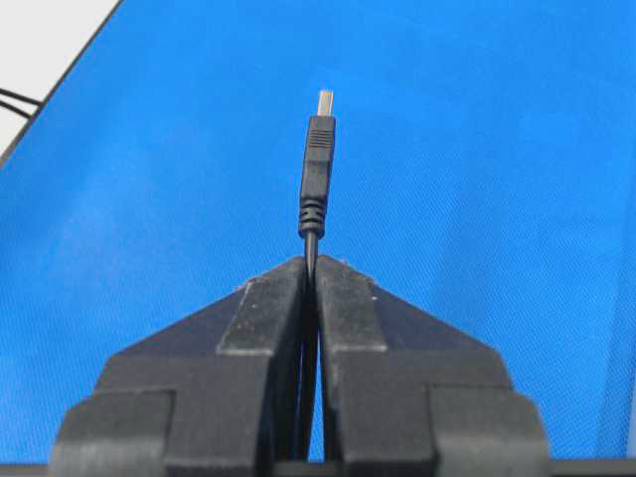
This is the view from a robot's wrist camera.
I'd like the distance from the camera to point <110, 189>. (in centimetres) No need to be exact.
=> 27 cm
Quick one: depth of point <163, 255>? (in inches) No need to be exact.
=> 10 in
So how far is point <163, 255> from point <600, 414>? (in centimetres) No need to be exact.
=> 17 cm
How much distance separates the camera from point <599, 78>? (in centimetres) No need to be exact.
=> 31 cm
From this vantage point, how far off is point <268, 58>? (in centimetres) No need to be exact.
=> 31 cm
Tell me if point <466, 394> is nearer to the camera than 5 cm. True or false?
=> false
